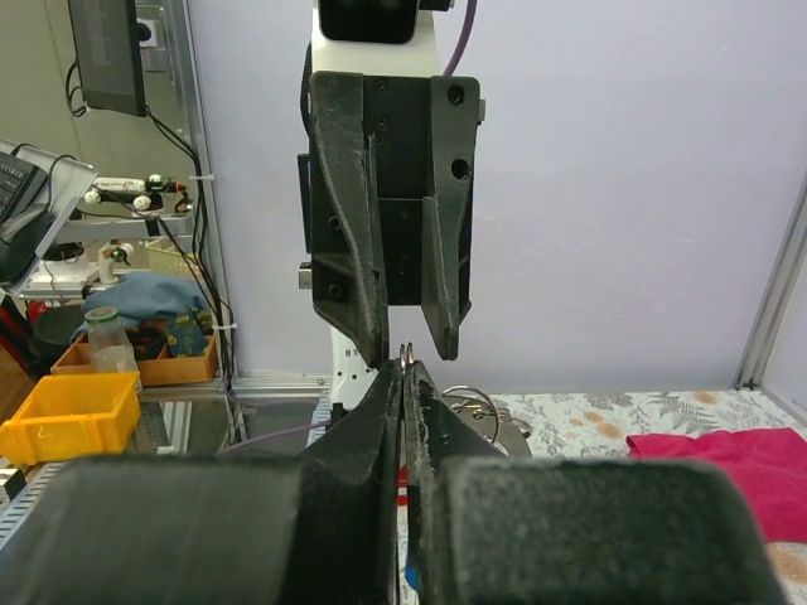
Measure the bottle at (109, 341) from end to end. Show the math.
Real span ≈ 10.4 cm
Endpoints: (102, 308), (116, 371)
Span in the image = √((116 - 102)² + (371 - 308)²) = 65 px
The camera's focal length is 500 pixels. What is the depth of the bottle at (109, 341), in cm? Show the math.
Depth = focal length · real span / span in the image = 500 · 10.4 / 65 = 80.0 cm
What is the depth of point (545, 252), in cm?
87.0
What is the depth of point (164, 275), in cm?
108.6
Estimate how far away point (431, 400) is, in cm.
10.8
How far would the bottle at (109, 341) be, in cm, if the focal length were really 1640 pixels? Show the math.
Depth = focal length · real span / span in the image = 1640 · 10.4 / 65 = 262.4 cm
